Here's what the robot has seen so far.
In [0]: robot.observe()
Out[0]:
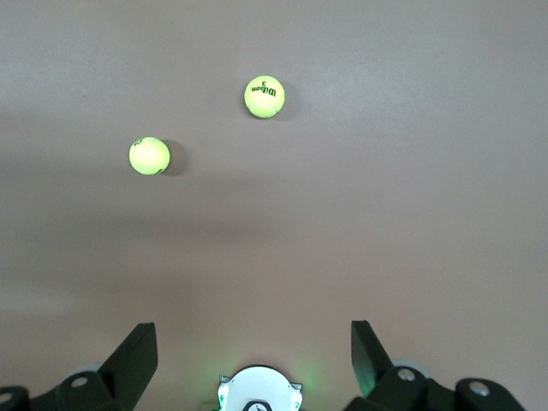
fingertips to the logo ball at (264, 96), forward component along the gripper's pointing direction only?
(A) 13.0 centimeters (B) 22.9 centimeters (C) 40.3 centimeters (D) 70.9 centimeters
(C)
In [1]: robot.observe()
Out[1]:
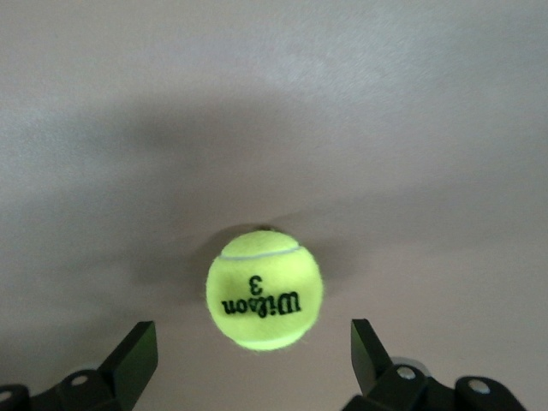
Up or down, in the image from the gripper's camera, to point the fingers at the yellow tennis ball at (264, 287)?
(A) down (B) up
(B)
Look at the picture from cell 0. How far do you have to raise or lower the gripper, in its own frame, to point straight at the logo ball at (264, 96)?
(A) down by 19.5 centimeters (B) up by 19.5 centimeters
(B)
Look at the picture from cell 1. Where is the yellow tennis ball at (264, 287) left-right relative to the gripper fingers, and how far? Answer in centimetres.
right by 0.5 centimeters
